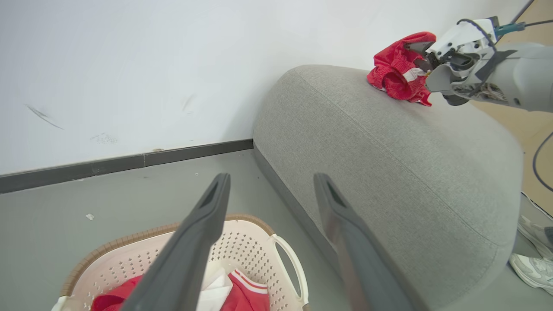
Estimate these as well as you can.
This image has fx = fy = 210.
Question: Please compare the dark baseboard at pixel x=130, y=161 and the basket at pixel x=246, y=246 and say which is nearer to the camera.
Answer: It looks like the basket is nearer.

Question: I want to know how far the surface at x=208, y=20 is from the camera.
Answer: About 38.7 cm.

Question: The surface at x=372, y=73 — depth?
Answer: I'd estimate 45.9 cm.

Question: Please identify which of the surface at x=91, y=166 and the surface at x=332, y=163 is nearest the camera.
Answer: The surface at x=332, y=163 is closest.

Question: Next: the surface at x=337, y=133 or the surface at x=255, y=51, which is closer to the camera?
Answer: The surface at x=337, y=133 is closer to the camera.

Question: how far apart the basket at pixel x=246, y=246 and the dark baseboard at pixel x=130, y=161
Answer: Estimated: 35.5 cm.

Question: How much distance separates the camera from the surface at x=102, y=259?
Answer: It's roughly 26.4 cm from the lens.

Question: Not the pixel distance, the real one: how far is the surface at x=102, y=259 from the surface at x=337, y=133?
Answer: That's roughly 39.8 cm.

